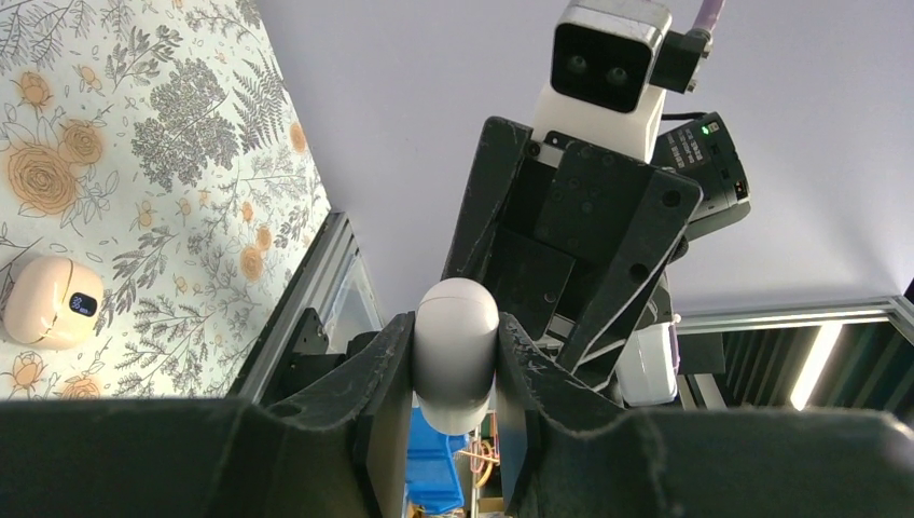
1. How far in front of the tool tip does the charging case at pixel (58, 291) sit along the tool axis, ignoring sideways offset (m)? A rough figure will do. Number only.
0.08
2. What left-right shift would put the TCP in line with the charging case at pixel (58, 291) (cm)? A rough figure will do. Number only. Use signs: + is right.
-23
